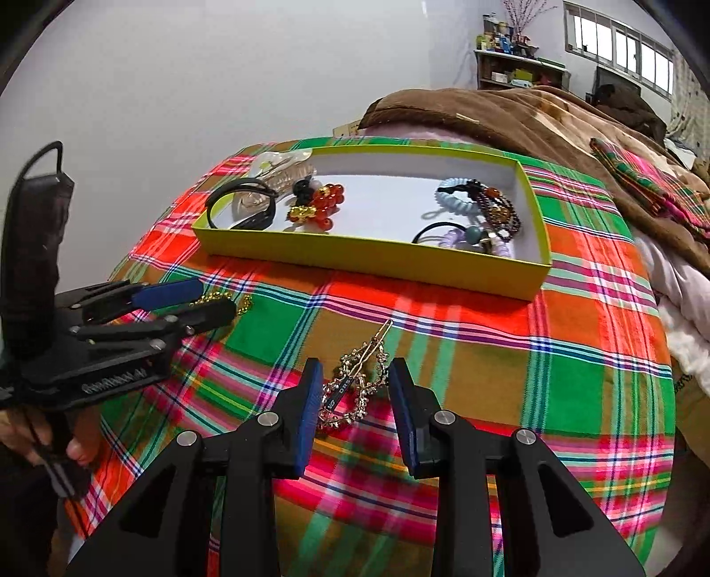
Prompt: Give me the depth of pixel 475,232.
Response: 17.2 cm.

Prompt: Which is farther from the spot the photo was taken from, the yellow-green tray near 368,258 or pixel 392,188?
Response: Pixel 392,188.

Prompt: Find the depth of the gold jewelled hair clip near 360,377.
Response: 13.3 cm.

